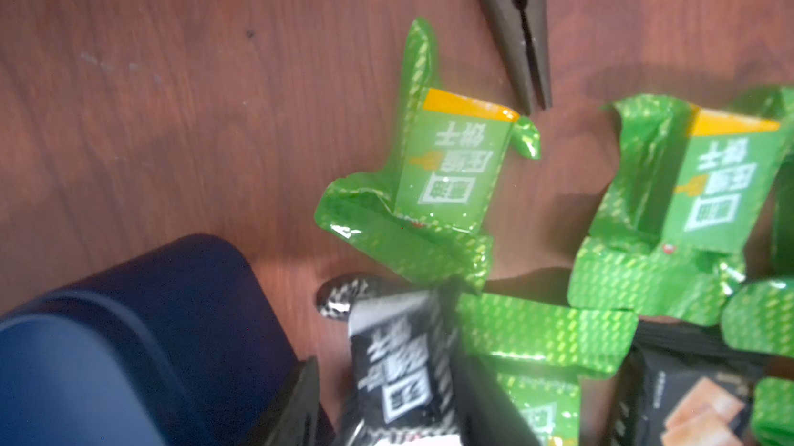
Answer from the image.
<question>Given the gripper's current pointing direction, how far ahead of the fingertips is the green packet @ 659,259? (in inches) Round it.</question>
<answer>About 1 inch.</answer>
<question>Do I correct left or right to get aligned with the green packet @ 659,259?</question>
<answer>Right.</answer>
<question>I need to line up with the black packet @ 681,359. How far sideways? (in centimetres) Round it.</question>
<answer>Right by 11 centimetres.</answer>
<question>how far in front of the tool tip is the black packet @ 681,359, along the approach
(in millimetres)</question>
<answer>About 19 millimetres.</answer>
